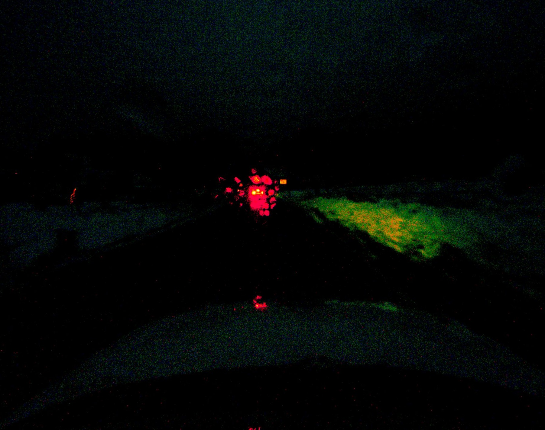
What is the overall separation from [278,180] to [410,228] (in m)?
34.4

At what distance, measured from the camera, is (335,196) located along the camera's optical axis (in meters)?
21.6

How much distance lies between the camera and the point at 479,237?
470 cm

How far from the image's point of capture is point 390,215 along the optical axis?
27.9ft

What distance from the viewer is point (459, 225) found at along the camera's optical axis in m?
5.48

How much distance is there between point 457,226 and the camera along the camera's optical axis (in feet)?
17.9

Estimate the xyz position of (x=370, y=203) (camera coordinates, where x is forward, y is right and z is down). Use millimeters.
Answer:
(12363, 4239, -472)

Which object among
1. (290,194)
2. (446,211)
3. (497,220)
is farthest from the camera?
(290,194)

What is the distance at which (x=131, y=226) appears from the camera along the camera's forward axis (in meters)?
28.1

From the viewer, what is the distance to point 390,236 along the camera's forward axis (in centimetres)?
689

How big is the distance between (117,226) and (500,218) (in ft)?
104

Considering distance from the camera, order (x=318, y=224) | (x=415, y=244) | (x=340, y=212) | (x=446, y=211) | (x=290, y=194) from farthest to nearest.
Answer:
(x=290, y=194) > (x=340, y=212) > (x=318, y=224) > (x=446, y=211) > (x=415, y=244)

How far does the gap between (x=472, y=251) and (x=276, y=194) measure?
37.3 metres

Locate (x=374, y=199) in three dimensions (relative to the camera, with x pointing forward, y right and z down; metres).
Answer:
(12.12, 4.34, -0.64)

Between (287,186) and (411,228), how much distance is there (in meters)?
34.4

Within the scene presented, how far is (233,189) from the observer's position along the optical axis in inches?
2552

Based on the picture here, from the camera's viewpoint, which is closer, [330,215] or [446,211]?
[446,211]

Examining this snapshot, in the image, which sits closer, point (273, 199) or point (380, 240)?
point (380, 240)

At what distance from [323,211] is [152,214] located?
101 ft

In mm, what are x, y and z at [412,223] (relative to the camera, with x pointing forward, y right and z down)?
(6967, 3415, 218)

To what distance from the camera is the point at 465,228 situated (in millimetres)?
5264

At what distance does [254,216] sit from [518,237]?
14147mm
